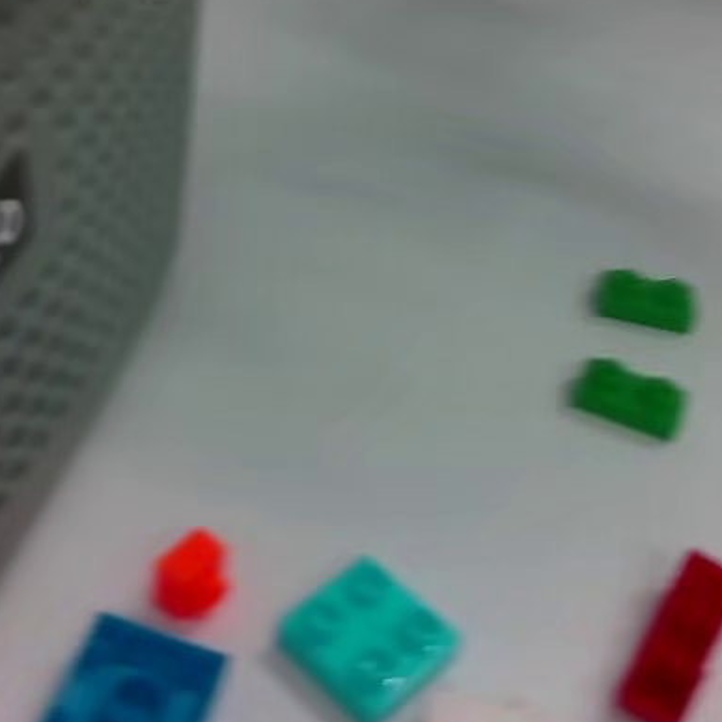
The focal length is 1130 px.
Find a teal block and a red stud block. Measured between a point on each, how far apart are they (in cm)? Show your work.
Teal block: at (364, 635), depth ~ 26.5 cm
Red stud block: at (191, 586), depth ~ 26.4 cm
Difference in the image plane ~ 4.2 cm
Depth difference = 26.5 - 26.4 = 0.1 cm
Total distance = sqrt(difference in the image plane**2 + depth difference**2) = sqrt(4.2**2 + 0.1**2) = 4.2 cm
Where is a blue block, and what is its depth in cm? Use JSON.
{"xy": [133, 700], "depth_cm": 24.7}
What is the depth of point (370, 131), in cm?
45.9
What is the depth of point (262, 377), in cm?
34.0
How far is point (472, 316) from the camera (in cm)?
37.7
